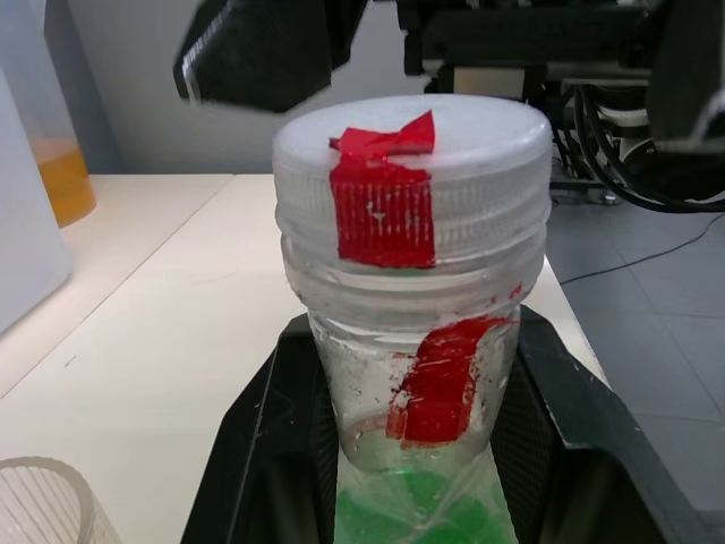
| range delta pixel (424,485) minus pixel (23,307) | -275mm |
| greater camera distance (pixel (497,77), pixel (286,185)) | Pixel (497,77) |
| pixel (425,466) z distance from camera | 68mm |
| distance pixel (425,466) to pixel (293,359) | 26mm |
